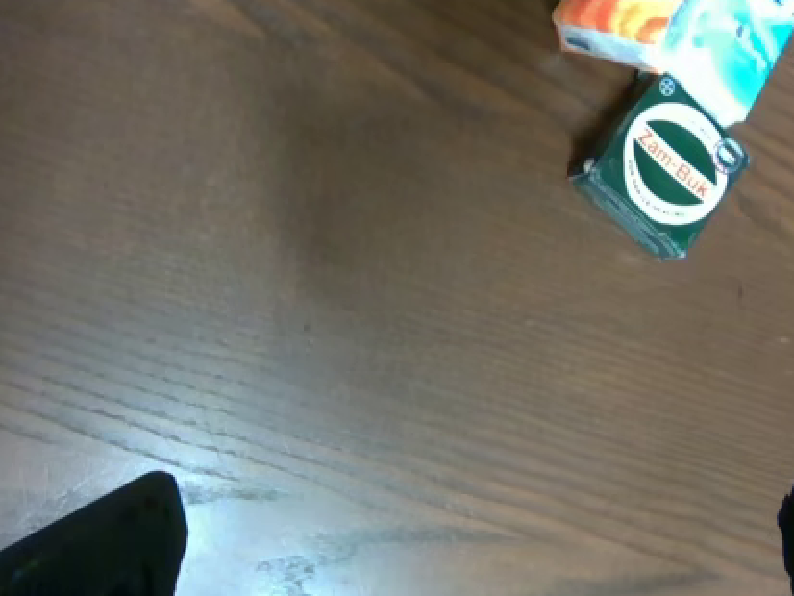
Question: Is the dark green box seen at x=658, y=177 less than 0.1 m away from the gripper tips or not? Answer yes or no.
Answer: no

